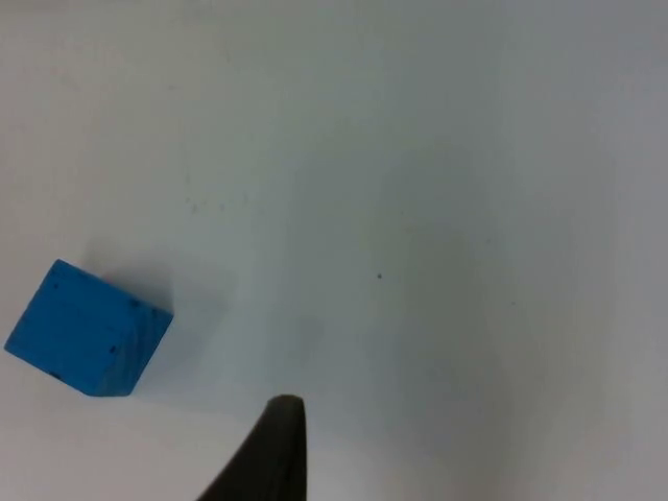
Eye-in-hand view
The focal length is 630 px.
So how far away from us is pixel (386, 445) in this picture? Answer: 333 mm
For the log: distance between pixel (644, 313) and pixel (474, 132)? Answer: 135 mm
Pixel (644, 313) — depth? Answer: 340 mm
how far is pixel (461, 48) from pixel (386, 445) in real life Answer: 231 mm
